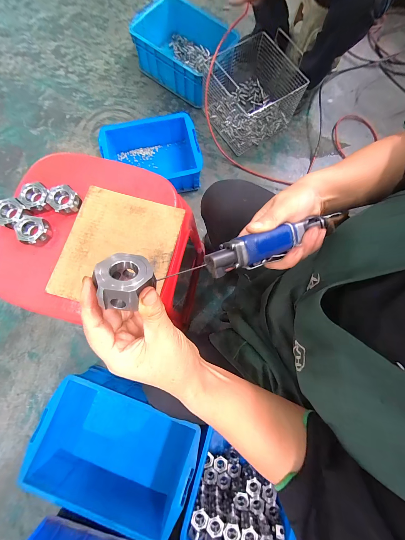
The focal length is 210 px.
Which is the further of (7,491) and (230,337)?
(7,491)

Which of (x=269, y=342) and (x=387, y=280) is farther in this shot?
(x=269, y=342)

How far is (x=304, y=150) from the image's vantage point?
3.281 feet

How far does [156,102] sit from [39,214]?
991mm

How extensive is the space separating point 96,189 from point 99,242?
99 millimetres

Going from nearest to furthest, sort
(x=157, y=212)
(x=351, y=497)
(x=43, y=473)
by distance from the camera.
(x=351, y=497), (x=157, y=212), (x=43, y=473)

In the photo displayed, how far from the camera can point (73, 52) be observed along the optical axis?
1.104m

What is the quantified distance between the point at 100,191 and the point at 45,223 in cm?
10.4

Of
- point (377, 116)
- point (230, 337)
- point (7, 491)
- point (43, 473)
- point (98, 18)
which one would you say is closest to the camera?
point (230, 337)

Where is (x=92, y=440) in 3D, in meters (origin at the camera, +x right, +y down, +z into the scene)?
(-0.355, 0.549, 0.685)

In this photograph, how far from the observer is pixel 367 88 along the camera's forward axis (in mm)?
1054

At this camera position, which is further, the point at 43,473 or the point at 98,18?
the point at 98,18

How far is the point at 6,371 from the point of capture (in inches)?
31.10

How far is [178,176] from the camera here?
815 millimetres

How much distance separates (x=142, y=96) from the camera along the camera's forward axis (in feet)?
3.489

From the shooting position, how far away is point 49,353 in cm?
79.8

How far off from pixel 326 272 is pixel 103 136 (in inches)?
37.18

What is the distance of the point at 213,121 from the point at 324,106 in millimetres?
547

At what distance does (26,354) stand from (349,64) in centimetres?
197.9

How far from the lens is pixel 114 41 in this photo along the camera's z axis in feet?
3.707

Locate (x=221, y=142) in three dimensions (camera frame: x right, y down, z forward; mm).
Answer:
(88, -591, 983)

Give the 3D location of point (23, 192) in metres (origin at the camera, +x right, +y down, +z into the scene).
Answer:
(-0.289, -0.125, 0.344)

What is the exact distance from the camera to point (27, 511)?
28.26 inches
